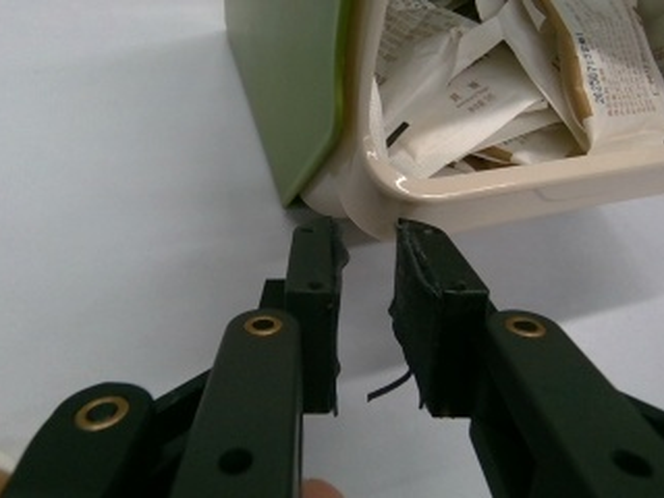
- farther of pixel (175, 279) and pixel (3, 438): pixel (175, 279)
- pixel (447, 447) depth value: 13 centimetres
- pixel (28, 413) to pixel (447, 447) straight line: 12 centimetres
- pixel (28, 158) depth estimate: 16 centimetres
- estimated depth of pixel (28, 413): 12 centimetres
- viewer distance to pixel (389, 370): 14 centimetres
